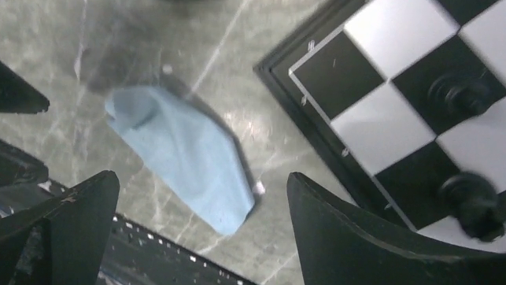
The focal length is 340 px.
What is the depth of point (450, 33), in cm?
15.4
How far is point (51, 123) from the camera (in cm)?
31.1
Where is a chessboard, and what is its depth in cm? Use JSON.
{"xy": [426, 31], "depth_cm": 15.8}
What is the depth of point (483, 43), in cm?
14.9
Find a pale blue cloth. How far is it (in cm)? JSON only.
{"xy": [185, 146], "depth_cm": 25.2}
